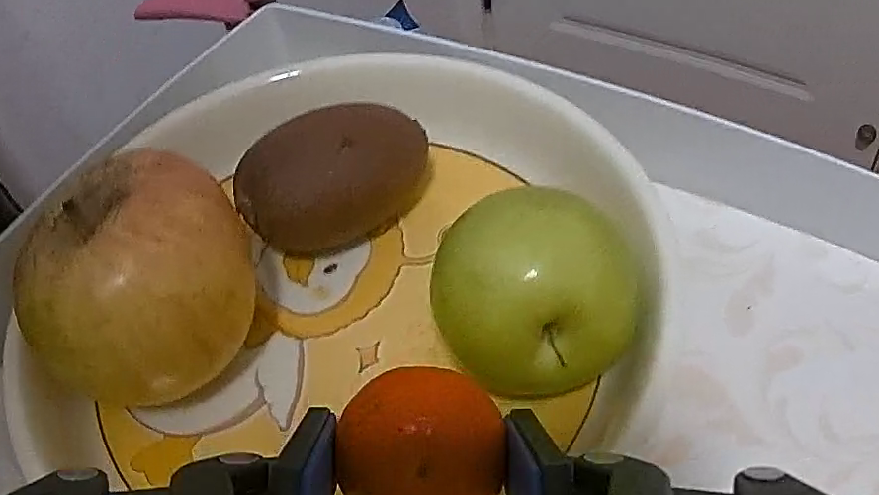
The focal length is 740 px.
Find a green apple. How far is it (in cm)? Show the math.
Location: (533, 274)
Opposite edges: (481, 200), (589, 380)
Size in the image = √((589 - 481)² + (380 - 200)²) = 210 px
Actual size ≈ 5.3 cm
Depth = focal length × actual size / size in the image = 740 × 5.3 / 210 = 18.7 cm
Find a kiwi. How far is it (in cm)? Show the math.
Location: (330, 176)
Opposite edges: (305, 113), (361, 236)
Size in the image = √((361 - 305)² + (236 - 113)²) = 135 px
Actual size ≈ 4.4 cm
Depth = focal length × actual size / size in the image = 740 × 4.4 / 135 = 24.1 cm
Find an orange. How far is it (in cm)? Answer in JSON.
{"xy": [417, 436], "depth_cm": 12.5}
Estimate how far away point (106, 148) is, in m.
0.25
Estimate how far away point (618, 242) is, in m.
0.18
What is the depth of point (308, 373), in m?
0.22
